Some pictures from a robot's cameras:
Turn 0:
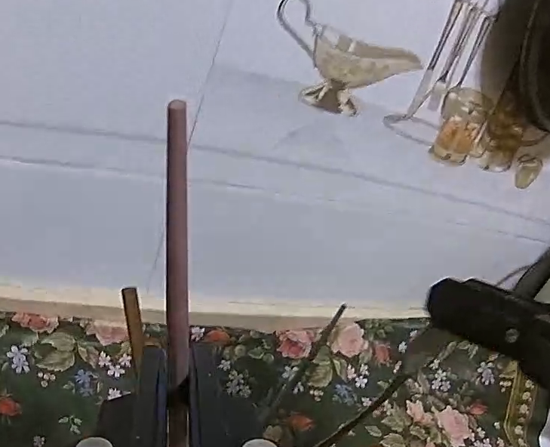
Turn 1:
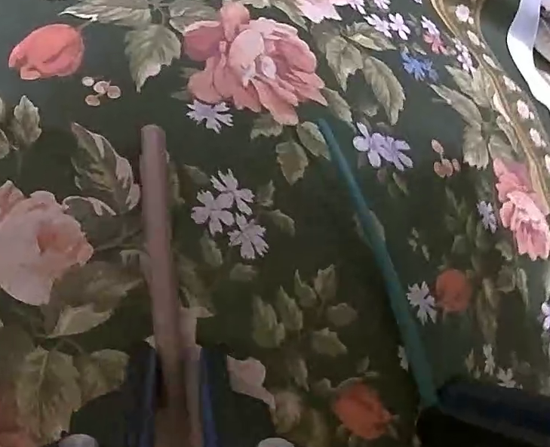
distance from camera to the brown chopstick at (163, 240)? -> around 12.6 cm
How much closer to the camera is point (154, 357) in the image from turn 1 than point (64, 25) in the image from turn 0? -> 14.7 cm
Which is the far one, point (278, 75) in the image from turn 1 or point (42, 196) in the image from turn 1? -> point (278, 75) in the image from turn 1
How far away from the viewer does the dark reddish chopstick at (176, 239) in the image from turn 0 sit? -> around 12.0 cm
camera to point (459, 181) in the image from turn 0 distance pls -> around 45.4 cm
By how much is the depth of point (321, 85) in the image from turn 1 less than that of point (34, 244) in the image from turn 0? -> 16.3 cm
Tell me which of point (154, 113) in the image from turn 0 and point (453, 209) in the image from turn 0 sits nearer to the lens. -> point (154, 113) in the image from turn 0
